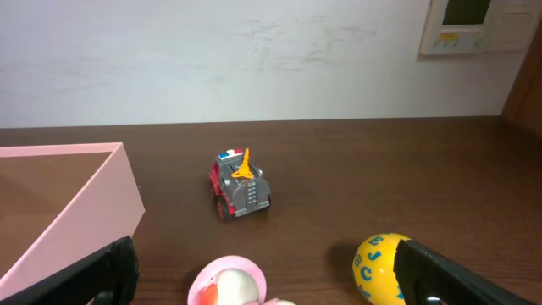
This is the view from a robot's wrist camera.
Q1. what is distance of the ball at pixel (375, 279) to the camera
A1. 226 mm

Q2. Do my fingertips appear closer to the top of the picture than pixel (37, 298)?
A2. yes

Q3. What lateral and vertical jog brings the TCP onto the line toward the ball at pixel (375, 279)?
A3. right 88 mm / down 119 mm

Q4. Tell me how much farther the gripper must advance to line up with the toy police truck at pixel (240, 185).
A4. 196 mm

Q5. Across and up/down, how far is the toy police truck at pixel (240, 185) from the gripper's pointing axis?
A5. left 34 mm / down 94 mm

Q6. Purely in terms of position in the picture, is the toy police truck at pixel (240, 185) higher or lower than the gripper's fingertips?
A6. higher

